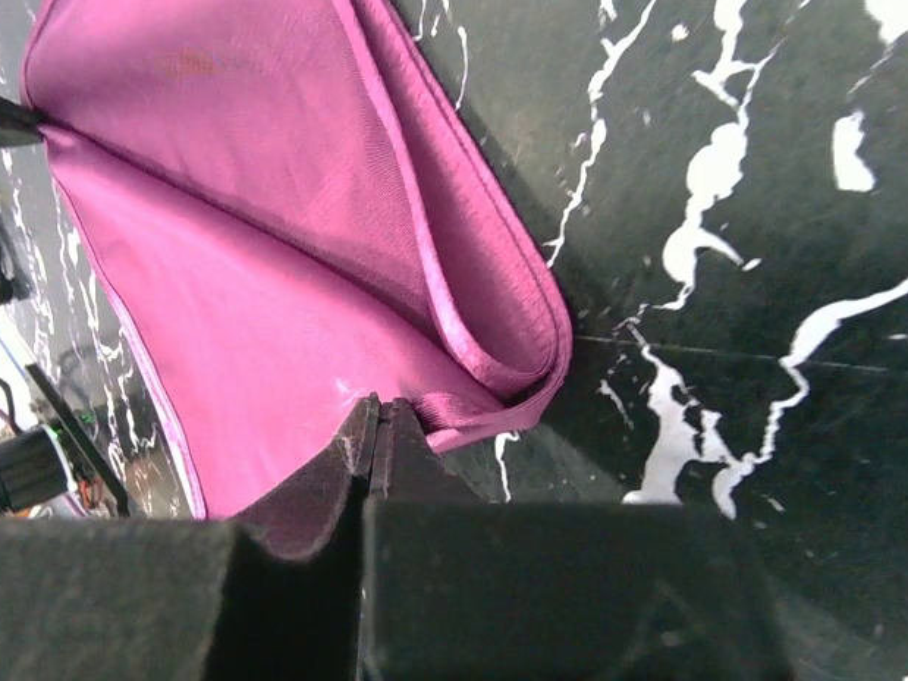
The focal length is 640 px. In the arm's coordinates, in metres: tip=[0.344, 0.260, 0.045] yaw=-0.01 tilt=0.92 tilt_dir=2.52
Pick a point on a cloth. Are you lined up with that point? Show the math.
Cloth: at (323, 273)
Where the gripper would land if it went straight down: (415, 393)
Error right in the image ≈ -0.049 m
Error up in the image ≈ 0.018 m
Image right, in the arm's axes = (cos(yaw), sin(yaw)) = (cos(-0.01), sin(-0.01)) = (1.000, -0.010)
Image up, in the arm's axes = (-sin(yaw), cos(yaw)) = (0.010, 1.000)
Move = error right × image right + error up × image up = -0.049 × (1.000, -0.010) + 0.018 × (0.010, 1.000) = (-0.049, 0.018) m
Goal = tip + move = (0.344, 0.260) + (-0.049, 0.018) = (0.295, 0.278) m
Length of the move = √((-0.049)² + 0.018²) = 0.052 m
Lined up (within 0.02 m)? 0.052 ≥ 0.02, so no
